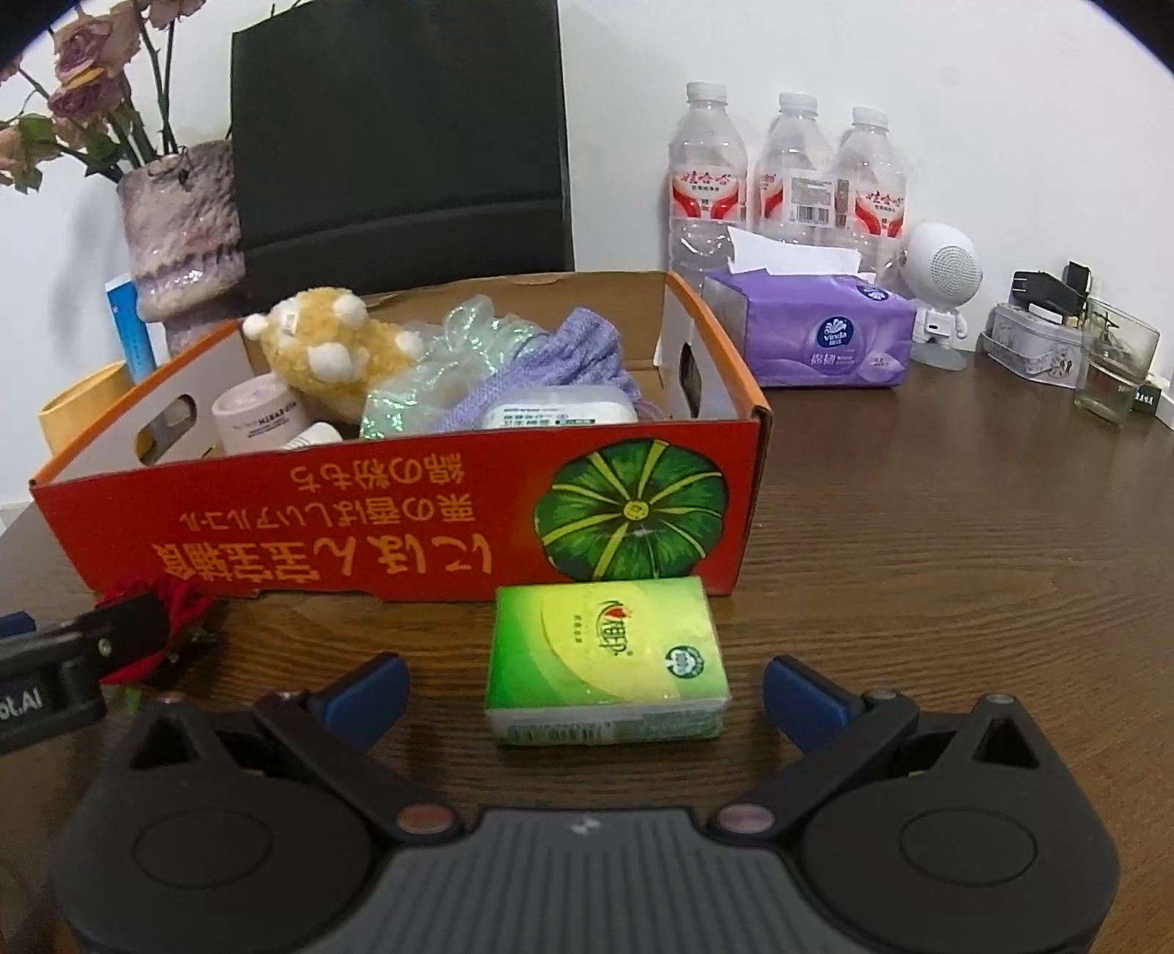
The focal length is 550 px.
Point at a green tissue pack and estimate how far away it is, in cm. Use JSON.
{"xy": [588, 664], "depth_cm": 14.7}
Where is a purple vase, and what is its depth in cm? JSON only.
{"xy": [181, 223], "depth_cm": 30.4}
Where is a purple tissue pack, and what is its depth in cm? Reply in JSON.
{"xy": [800, 329], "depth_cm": 31.6}
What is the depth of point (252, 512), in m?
0.166
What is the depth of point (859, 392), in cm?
34.3
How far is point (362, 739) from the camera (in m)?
0.102
